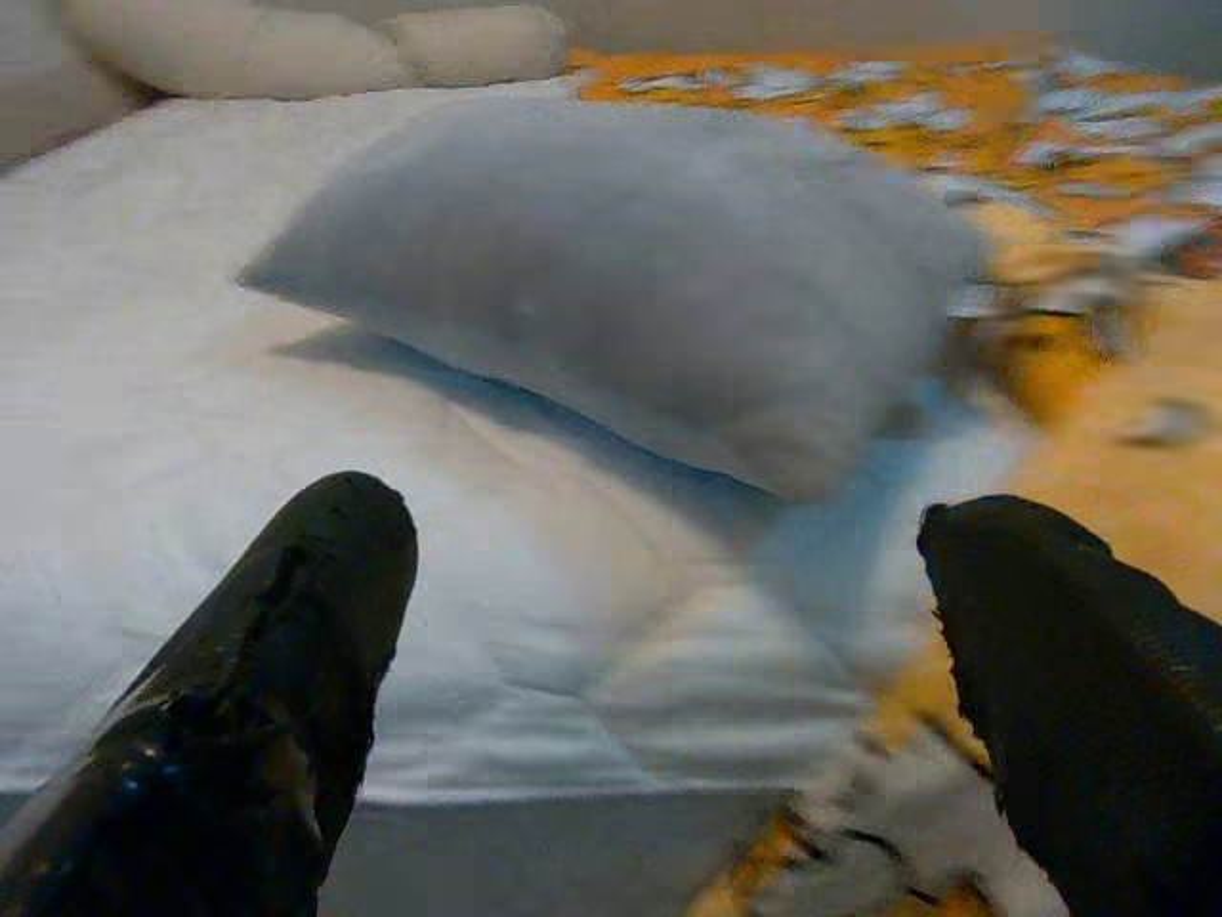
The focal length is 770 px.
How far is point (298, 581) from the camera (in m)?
0.071
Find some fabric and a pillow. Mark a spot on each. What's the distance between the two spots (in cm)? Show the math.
Fabric: at (634, 625), depth ~ 38.0 cm
Pillow: at (715, 281), depth ~ 34.8 cm
Offset across the image ~ 16.6 cm
Depth offset = 38.0 - 34.8 = 3.2 cm
Straight-line distance = sqrt(offset across the image**2 + depth offset**2) = sqrt(16.6**2 + 3.2**2) = 16.9 cm
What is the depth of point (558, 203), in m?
0.390
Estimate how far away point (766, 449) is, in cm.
32.2
